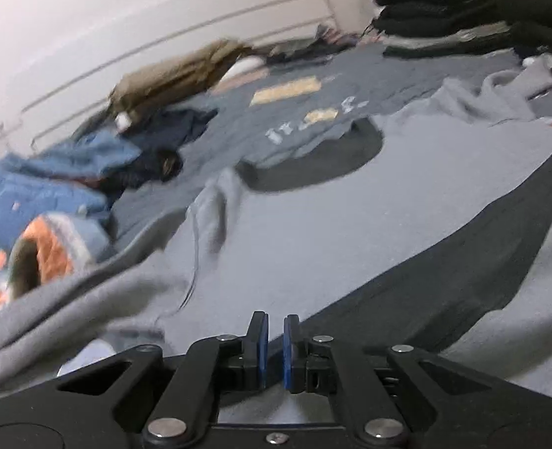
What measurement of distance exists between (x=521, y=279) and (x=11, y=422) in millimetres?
247

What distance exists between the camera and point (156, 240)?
1.204 ft

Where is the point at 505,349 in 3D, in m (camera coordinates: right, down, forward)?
(0.122, 0.066, 0.163)

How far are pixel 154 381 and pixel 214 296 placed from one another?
194 millimetres

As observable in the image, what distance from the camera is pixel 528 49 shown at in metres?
0.564

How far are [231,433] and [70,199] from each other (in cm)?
55.3

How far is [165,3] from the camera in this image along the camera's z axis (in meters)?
1.568

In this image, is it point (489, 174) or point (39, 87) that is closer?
point (489, 174)

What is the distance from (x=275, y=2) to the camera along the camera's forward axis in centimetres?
175.1

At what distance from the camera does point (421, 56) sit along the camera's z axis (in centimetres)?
87.9

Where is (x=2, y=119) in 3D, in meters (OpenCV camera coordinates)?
(-1.440, -0.562, 1.503)

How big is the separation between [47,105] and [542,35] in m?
1.962

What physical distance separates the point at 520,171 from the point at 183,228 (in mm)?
339

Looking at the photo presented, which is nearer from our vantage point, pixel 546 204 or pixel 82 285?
pixel 546 204

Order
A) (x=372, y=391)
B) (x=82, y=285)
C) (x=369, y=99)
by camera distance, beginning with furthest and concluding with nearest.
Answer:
(x=369, y=99) > (x=82, y=285) > (x=372, y=391)

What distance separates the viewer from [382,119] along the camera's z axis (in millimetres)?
498

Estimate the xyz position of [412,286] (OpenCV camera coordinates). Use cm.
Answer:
(8.6, 3.9, 22.2)

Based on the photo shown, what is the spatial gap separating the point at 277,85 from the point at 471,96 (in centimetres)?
73.9

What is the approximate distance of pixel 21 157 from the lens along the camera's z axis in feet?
1.920

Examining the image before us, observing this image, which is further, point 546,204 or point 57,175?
point 57,175

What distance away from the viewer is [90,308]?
27.7cm

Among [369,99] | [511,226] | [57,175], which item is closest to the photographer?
[511,226]

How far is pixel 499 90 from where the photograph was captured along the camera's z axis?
0.443 m
